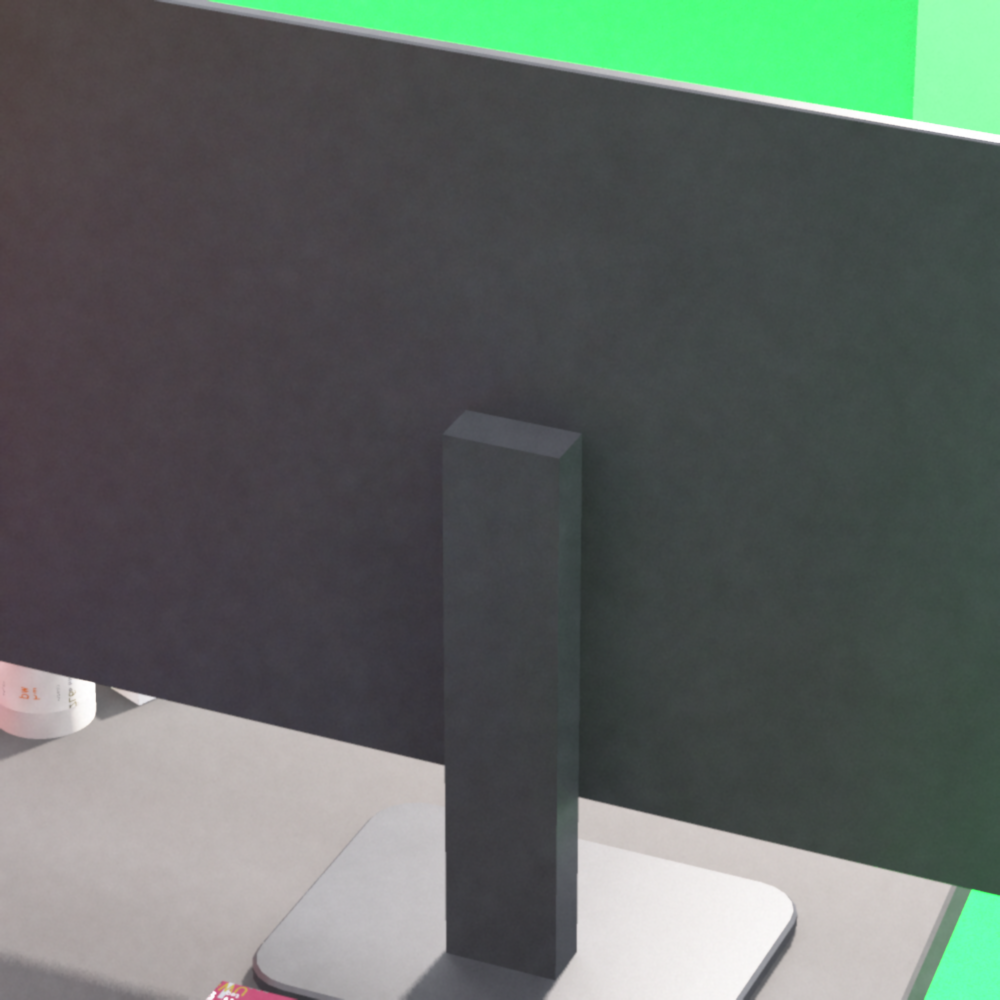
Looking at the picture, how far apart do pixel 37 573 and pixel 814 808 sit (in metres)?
0.390

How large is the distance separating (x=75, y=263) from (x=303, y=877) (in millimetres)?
328

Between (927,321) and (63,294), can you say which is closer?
(927,321)

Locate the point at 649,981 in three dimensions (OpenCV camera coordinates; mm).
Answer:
(68, 220, 2007)

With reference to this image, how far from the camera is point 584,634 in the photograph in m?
1.948

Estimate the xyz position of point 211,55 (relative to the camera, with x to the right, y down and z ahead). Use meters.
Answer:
(-0.124, -0.191, 1.893)

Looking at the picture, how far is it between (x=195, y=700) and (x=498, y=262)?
0.300m

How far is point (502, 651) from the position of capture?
6.355ft

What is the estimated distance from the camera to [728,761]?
1.946 meters

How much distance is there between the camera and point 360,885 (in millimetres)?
2077

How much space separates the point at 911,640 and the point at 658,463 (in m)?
0.132

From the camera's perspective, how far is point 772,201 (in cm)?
181.1

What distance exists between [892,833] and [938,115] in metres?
2.328

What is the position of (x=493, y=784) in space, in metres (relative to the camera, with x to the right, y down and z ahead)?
(-0.003, 0.128, 1.972)

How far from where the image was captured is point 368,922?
6.724ft

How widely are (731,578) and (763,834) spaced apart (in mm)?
128

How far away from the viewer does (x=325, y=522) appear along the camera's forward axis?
1.979 m

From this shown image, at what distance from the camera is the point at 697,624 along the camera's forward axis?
192.1 cm

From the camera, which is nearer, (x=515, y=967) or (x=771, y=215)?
(x=771, y=215)

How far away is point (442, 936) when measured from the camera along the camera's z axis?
2.039 meters
